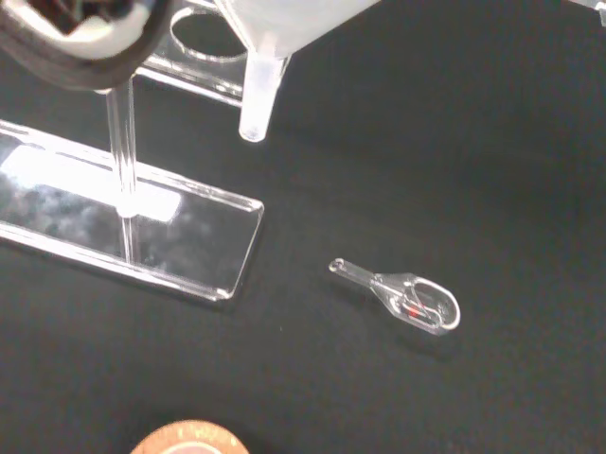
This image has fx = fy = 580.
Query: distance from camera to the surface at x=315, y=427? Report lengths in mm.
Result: About 391 millimetres.
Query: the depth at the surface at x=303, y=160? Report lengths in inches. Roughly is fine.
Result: Approximately 21 inches.
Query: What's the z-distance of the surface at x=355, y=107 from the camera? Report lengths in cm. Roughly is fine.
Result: About 60 centimetres.
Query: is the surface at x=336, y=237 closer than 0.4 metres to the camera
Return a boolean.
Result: false
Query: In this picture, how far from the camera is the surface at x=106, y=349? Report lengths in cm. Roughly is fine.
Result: Its depth is about 39 centimetres.
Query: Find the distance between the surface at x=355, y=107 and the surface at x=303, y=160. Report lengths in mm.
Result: Around 103 millimetres, point to point.
